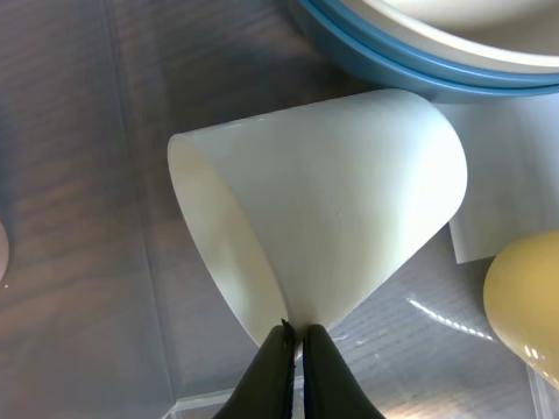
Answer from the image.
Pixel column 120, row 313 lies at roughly 18 centimeters from the camera.
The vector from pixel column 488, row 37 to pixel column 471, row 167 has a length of 6 centimeters.
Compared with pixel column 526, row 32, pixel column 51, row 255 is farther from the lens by 3 centimeters.
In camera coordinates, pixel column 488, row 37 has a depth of 16 centimeters.
